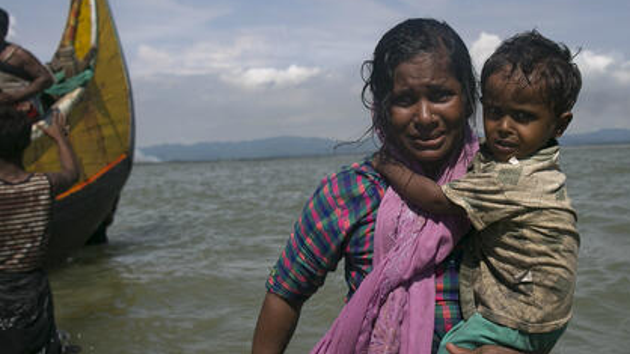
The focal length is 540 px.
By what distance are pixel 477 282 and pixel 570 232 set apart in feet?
0.97

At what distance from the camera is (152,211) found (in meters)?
16.0

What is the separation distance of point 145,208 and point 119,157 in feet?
27.9

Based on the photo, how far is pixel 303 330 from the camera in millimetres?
5209

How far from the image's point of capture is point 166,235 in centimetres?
1123

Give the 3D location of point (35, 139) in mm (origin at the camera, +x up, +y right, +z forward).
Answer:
(435, -3019, 6643)

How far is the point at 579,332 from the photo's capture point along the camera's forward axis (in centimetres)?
446

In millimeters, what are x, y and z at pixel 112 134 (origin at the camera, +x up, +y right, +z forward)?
(654, -2968, 8827)

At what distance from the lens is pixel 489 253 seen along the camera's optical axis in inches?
58.5

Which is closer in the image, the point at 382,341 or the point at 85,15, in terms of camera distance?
the point at 382,341

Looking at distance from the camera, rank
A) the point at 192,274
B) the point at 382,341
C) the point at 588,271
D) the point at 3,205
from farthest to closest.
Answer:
the point at 192,274 > the point at 588,271 > the point at 3,205 > the point at 382,341

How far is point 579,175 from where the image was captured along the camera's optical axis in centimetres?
2082

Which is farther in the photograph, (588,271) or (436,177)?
(588,271)

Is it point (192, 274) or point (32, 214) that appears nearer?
point (32, 214)

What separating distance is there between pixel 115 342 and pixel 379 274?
4291 millimetres

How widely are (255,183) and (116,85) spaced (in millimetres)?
17487

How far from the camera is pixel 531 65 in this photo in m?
1.54

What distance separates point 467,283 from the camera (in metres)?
1.51

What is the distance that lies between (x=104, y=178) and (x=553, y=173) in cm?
754

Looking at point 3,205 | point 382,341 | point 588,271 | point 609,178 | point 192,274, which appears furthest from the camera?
point 609,178

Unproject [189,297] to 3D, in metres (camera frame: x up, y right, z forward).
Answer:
(-1.35, -1.36, 6.57)

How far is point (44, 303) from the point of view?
13.9 ft

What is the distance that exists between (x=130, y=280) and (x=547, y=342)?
675 centimetres
